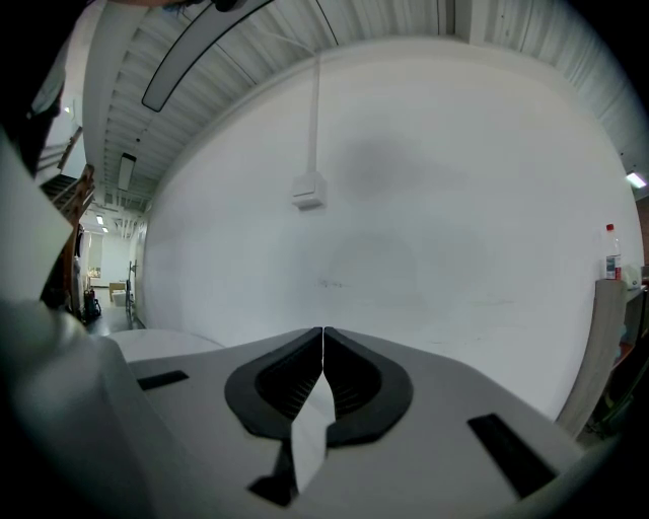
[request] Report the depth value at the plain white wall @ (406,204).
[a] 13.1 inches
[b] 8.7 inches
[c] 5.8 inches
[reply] a
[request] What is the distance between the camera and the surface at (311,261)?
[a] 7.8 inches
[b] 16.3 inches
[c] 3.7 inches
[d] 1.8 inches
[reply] b
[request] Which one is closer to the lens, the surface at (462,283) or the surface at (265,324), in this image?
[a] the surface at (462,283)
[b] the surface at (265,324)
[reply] a
